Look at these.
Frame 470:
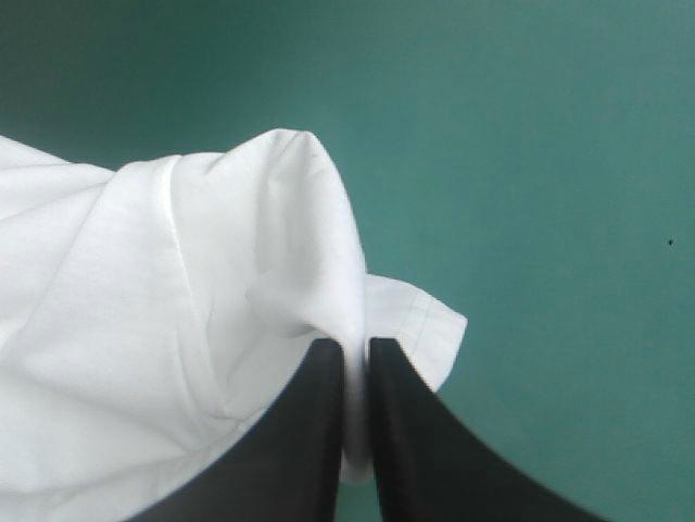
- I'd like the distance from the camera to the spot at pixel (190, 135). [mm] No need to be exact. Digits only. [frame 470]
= 255
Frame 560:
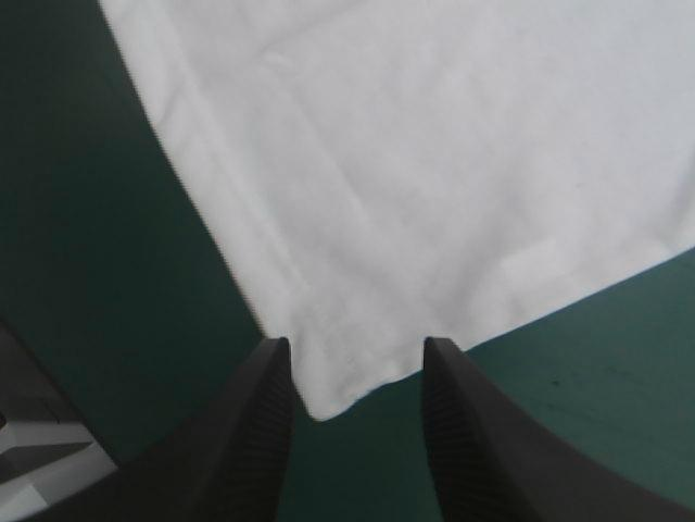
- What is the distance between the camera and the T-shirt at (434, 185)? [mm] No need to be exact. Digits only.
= 194
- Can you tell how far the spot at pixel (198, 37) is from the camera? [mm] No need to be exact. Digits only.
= 202
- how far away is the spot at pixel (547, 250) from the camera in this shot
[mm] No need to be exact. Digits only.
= 189
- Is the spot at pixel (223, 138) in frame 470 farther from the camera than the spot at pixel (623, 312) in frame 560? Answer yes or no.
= yes
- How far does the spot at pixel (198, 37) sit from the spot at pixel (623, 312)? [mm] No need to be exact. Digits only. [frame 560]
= 183
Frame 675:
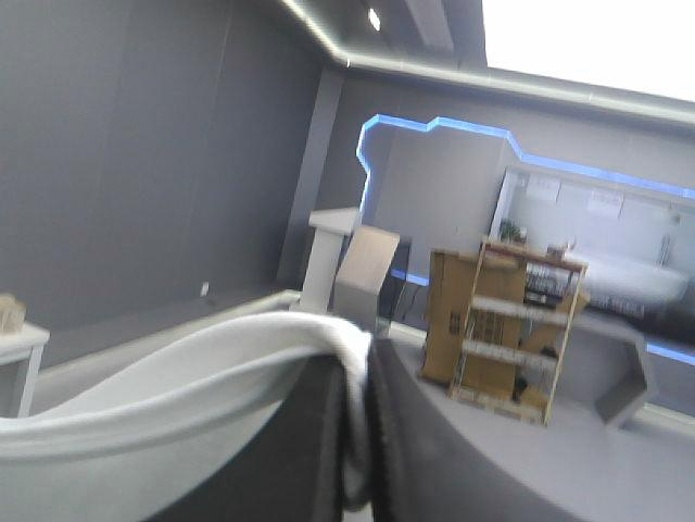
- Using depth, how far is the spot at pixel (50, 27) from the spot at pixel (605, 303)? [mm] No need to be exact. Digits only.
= 5255
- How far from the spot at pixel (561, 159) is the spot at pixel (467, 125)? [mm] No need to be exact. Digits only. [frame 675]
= 1096
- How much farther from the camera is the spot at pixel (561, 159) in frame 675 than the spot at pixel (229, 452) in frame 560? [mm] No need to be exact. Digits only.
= 5762
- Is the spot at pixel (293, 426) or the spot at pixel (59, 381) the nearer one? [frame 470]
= spot at pixel (293, 426)
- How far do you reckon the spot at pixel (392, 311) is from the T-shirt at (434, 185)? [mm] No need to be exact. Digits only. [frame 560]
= 48
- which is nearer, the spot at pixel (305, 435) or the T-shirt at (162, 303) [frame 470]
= spot at pixel (305, 435)
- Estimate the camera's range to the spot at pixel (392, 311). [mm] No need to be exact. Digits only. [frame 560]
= 194
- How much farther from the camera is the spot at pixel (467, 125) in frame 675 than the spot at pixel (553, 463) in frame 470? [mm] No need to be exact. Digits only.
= 5960
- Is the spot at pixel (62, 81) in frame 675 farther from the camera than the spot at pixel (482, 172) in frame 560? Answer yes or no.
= yes
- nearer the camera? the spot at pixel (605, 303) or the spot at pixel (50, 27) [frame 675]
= spot at pixel (50, 27)
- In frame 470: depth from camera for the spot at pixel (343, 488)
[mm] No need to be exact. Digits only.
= 224
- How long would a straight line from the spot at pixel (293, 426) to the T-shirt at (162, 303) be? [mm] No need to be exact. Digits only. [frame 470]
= 143
